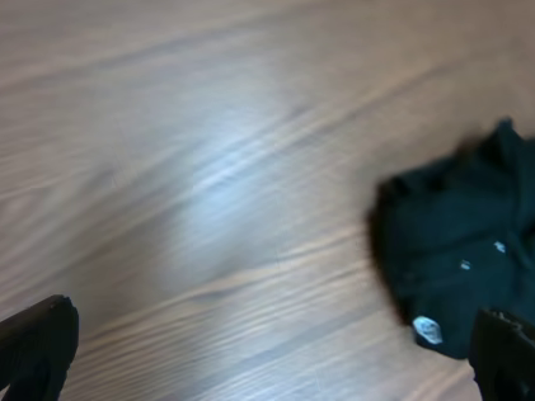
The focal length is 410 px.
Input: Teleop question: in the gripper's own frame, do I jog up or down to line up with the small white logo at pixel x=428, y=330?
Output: down
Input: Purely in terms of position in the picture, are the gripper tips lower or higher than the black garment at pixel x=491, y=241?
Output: Lower.
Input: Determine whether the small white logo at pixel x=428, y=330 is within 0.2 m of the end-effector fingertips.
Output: No.
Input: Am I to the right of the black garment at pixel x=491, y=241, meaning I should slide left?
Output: No.
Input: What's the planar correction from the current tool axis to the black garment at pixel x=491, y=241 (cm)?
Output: right 18.1, down 13.2
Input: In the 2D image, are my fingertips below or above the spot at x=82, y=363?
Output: Above.
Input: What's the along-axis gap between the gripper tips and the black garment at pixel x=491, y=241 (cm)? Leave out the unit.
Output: 21.5
